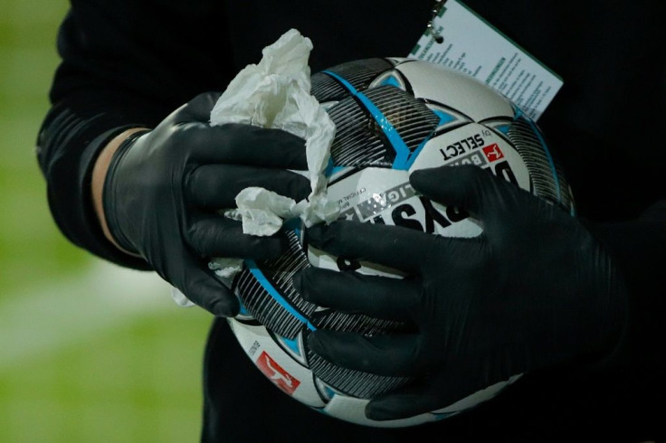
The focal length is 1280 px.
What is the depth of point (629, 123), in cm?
86.6
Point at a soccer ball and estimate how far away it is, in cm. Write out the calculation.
Position in the image: (381, 191)
Edges: (286, 391), (465, 74)
Apparent size = sqrt((465 - 286)^2 + (391 - 74)^2) = 364 px
True size: about 22.0 cm
Distance = focal length * true size / apparent size = 1280 * 22.0 / 364 = 77.4 cm
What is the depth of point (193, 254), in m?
0.773
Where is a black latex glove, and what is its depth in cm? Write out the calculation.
Position in the image: (468, 294)
Edges: (308, 299), (617, 275)
Apparent size = sqrt((617 - 308)^2 + (299 - 275)^2) = 310 px
True size: about 17.8 cm
Distance = focal length * true size / apparent size = 1280 * 17.8 / 310 = 73.5 cm
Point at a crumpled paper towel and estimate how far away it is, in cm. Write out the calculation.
Position in the image: (286, 113)
Edges: (229, 284), (291, 29)
Apparent size = sqrt((291 - 229)^2 + (284 - 29)^2) = 262 px
True size: about 15.4 cm
Distance = focal length * true size / apparent size = 1280 * 15.4 / 262 = 75.2 cm
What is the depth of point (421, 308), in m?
0.723
